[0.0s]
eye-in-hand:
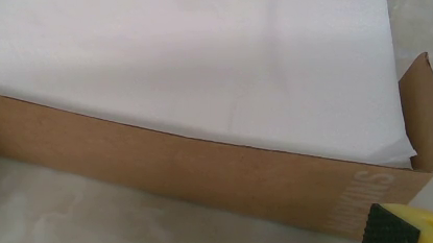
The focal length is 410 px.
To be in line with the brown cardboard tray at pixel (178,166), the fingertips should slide 0.4 cm right.
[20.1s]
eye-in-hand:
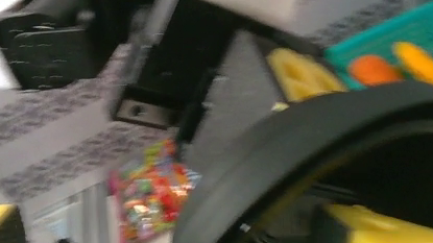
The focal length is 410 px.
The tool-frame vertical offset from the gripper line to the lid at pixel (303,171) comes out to 3.0 cm up.
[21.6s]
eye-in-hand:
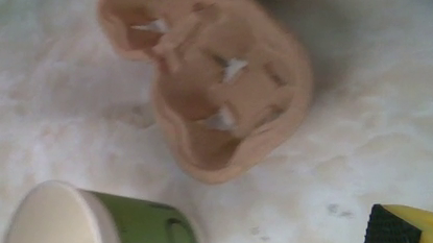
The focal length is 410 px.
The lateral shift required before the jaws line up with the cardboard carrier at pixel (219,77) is 3.9 cm right.
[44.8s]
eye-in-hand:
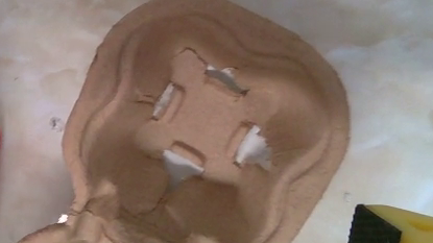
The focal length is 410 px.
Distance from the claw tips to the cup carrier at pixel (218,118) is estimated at 10.9 cm.
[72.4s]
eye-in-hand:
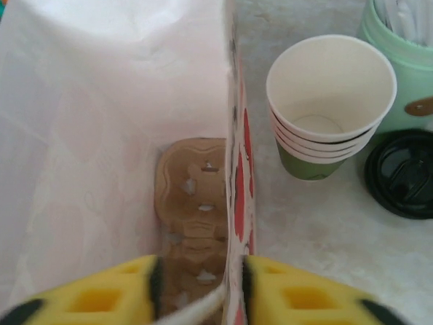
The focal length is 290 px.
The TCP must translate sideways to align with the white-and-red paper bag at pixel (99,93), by 7.6 cm left.
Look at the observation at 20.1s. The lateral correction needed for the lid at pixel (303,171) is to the right.
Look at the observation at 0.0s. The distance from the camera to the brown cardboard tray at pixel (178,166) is 16.1 cm.
